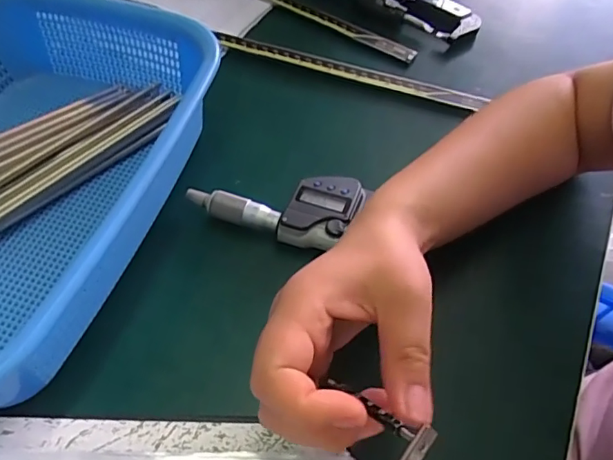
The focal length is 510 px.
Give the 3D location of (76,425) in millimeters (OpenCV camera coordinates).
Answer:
(-123, 104, 271)

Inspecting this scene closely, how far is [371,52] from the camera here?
452 millimetres

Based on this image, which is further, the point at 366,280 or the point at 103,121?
the point at 103,121

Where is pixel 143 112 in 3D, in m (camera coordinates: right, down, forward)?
(-0.123, -0.088, 0.382)

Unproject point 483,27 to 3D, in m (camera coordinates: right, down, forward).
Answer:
(0.158, -0.181, 0.464)

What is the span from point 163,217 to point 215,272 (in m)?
0.056

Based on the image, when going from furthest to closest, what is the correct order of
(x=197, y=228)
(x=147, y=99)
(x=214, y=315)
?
1. (x=147, y=99)
2. (x=197, y=228)
3. (x=214, y=315)

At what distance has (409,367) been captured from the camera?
0.673 feet

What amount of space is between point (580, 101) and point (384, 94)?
0.148 meters

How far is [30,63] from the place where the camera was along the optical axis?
40.3 centimetres

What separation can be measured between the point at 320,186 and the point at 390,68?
0.156 metres

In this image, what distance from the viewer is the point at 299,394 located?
0.192 metres

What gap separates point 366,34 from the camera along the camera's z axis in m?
0.464

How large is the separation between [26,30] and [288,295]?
32.0 centimetres

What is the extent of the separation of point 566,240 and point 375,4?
0.271 meters

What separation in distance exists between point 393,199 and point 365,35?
253mm

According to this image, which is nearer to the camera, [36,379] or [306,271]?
[306,271]

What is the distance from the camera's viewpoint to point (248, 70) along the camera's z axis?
0.441 m

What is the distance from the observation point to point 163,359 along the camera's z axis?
29.5cm

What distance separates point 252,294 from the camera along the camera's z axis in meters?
0.327

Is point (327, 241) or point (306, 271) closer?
point (306, 271)

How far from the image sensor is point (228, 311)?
12.54 inches

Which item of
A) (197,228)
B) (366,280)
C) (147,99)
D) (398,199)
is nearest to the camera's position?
(366,280)
